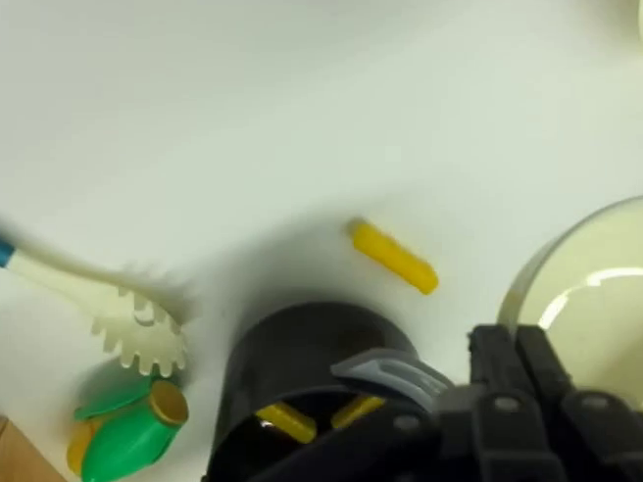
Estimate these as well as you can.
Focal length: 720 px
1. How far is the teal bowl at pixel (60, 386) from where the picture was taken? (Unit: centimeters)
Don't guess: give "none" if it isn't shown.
none
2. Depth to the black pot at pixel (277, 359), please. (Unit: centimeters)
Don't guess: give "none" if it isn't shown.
About 32.9 centimeters.
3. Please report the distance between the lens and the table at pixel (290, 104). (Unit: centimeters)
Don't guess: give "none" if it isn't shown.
Approximately 33.1 centimeters.
